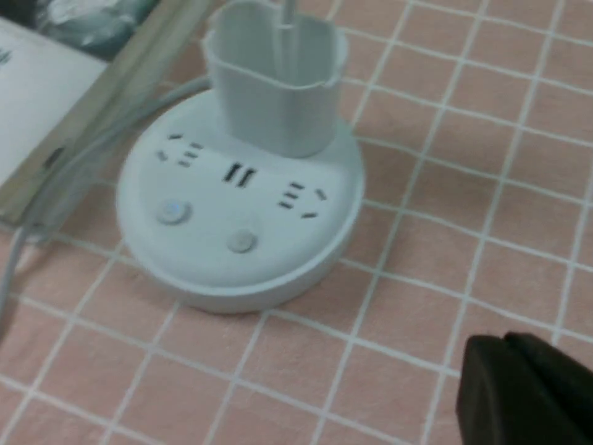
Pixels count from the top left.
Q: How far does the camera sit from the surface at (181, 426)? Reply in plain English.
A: The image puts the surface at (181, 426) at a depth of 27.5 centimetres.
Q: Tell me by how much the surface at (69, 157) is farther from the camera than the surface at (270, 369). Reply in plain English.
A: Subtracting the depth of the surface at (270, 369) from that of the surface at (69, 157) gives 4.7 centimetres.
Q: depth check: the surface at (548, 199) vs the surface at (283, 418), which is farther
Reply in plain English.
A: Comparing the surface at (548, 199) with the surface at (283, 418), the object at greater depth is the surface at (548, 199).
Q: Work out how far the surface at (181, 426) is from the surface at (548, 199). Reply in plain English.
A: The actual distance between the surface at (181, 426) and the surface at (548, 199) is close to 23.9 centimetres.
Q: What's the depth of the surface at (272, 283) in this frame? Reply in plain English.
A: The estimated depth of the surface at (272, 283) from the camera is 28.1 centimetres.
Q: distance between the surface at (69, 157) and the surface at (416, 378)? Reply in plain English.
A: The distance of the surface at (69, 157) from the surface at (416, 378) is about 23.3 centimetres.
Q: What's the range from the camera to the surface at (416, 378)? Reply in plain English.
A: Seen from the camera, the surface at (416, 378) lies at a depth of 28.2 centimetres.
